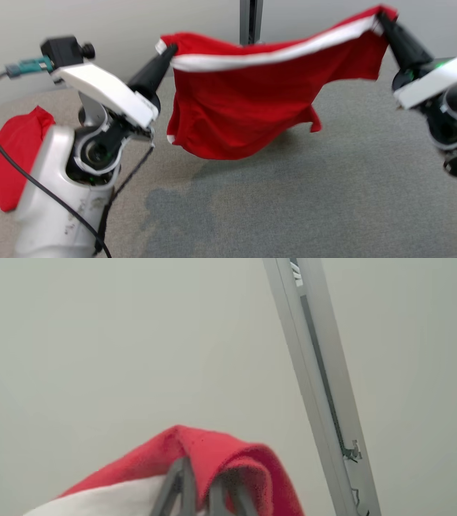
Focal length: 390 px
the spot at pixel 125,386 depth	714 mm
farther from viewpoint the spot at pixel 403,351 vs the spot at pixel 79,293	The spot at pixel 79,293
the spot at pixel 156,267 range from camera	642 mm
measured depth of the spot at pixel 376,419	610 mm
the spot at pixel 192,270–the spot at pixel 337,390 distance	298 mm
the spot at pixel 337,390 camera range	619 mm
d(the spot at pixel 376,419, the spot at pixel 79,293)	550 mm
